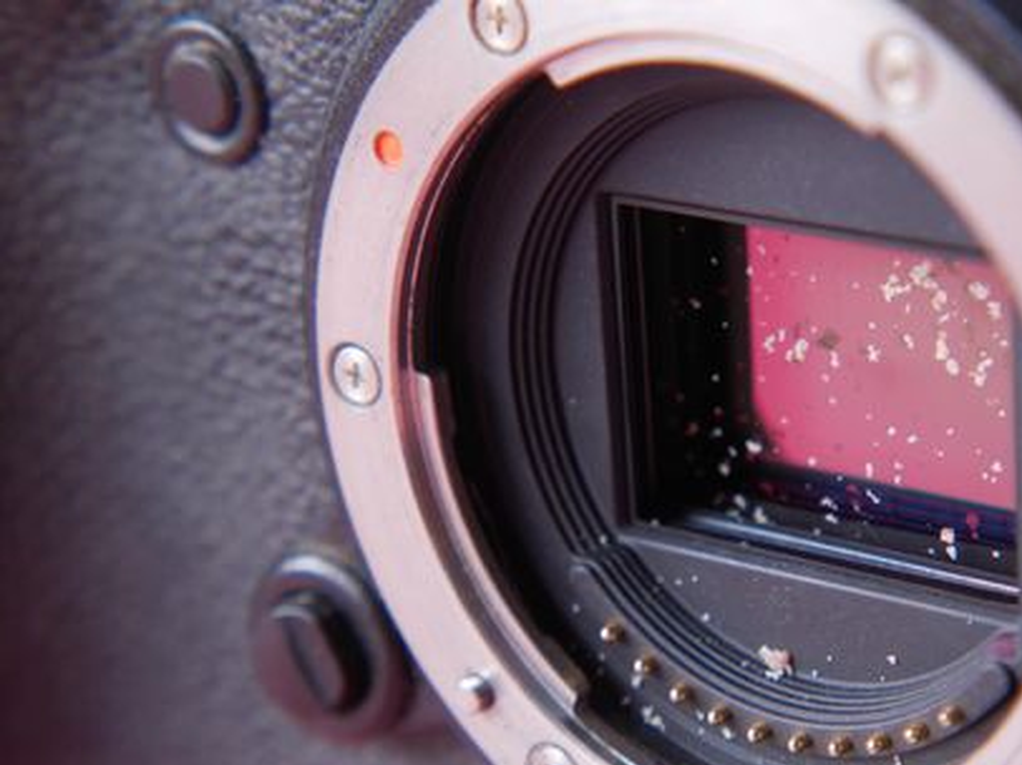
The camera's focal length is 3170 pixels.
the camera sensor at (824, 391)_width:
2.5 cm
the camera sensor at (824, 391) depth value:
17.2 cm
